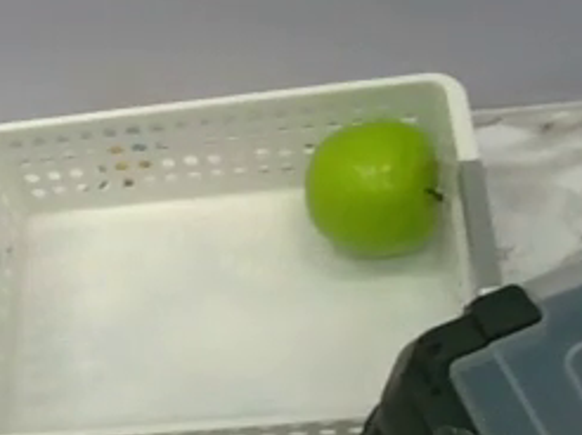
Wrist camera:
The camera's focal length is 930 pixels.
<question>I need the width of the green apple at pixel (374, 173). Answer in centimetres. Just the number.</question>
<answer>7.2</answer>
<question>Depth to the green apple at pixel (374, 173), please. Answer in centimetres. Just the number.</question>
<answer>50.9</answer>
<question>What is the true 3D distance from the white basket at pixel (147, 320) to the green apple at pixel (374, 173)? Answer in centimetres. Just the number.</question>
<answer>16.5</answer>
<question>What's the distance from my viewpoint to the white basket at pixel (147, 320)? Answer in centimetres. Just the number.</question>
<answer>57.6</answer>
